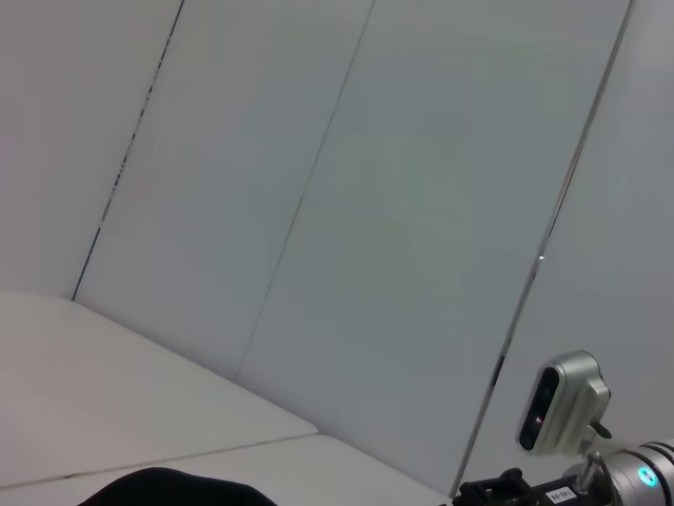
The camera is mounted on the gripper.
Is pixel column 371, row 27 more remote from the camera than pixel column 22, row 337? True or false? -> True.
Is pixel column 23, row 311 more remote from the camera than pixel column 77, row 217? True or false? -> False.
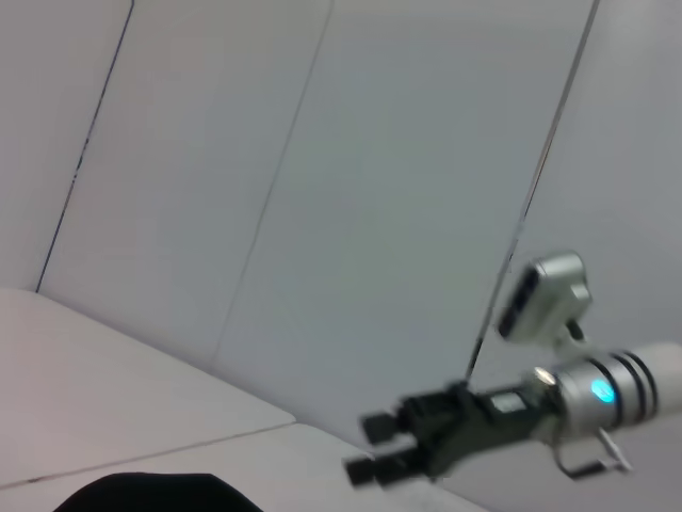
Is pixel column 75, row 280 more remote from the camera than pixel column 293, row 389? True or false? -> True.
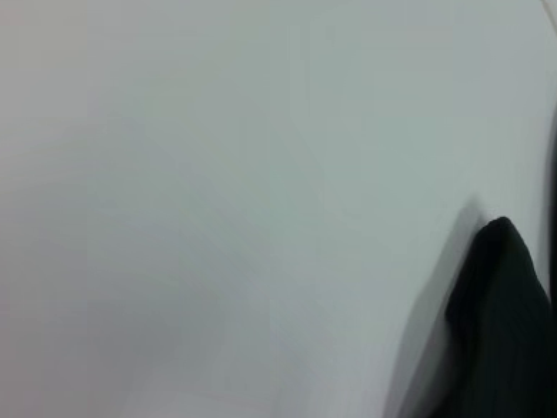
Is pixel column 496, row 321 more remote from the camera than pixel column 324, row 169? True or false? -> True.
